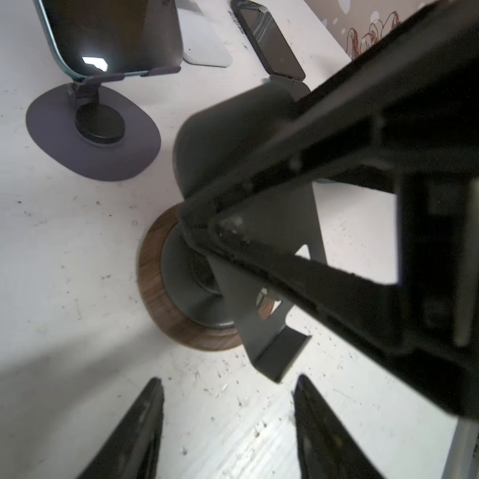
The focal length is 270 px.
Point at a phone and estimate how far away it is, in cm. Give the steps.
Pixel: (110, 35)
Edge pixels: (47, 40), (181, 40)
Size in the image = 181 − 47 = 134 px
True size ≈ 7.0 cm
Depth = focal length × true size / size in the image = 270 × 7.0 / 134 = 14.1 cm
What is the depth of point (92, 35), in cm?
12.6
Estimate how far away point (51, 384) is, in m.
0.122
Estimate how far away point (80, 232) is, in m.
0.158
